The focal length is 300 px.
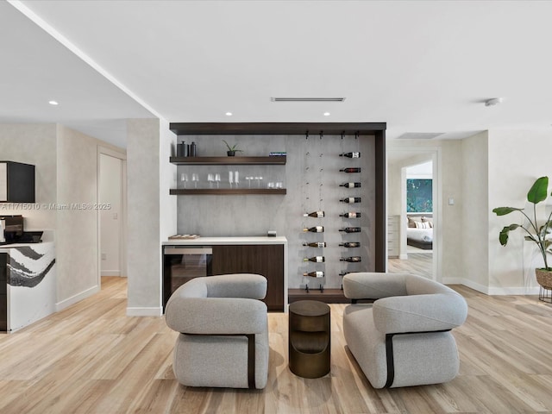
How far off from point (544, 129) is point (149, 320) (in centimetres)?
604

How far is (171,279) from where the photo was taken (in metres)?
3.77

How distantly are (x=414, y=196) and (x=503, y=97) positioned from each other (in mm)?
7899

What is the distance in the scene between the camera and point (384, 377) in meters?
2.05

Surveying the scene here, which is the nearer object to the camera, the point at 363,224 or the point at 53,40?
the point at 53,40

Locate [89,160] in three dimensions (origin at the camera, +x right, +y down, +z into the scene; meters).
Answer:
(-2.81, -0.69, 4.54)

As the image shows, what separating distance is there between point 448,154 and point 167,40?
476 cm

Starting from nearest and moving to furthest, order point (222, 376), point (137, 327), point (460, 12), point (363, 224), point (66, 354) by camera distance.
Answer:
1. point (460, 12)
2. point (222, 376)
3. point (66, 354)
4. point (137, 327)
5. point (363, 224)

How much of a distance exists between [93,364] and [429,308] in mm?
2706

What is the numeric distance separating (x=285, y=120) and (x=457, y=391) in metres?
3.25

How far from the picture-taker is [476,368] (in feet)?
8.07

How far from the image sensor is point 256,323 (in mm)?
2023

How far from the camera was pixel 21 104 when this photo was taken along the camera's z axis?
10.3 ft

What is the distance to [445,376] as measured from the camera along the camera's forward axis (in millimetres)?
2125

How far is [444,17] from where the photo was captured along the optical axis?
1784 millimetres

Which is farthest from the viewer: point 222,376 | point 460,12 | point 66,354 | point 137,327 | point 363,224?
point 363,224

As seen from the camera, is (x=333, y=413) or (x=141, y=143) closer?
(x=333, y=413)

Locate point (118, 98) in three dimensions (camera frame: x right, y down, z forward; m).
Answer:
(-1.56, -1.07, 2.98)

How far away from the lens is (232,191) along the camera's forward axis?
405 centimetres

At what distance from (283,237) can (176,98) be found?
2155mm

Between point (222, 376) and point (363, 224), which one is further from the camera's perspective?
point (363, 224)

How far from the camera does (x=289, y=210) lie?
441 cm

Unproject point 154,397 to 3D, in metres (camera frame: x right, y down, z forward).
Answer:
(-0.84, 1.32, 2.10)
